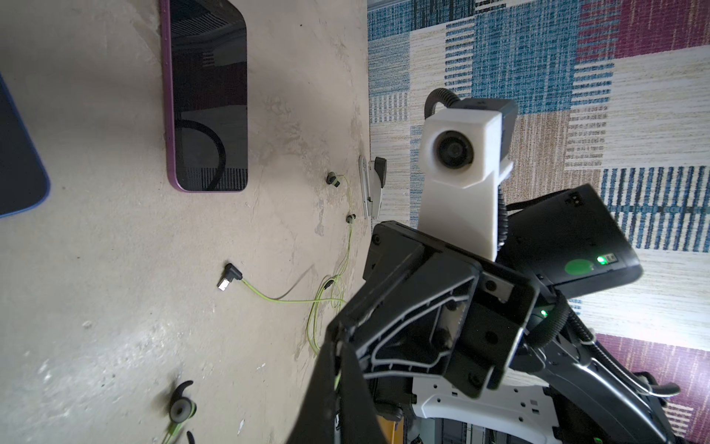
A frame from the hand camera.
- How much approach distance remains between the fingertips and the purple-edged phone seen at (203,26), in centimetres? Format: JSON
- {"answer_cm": 16}
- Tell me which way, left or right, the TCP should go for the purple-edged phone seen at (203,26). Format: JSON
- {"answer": "left"}
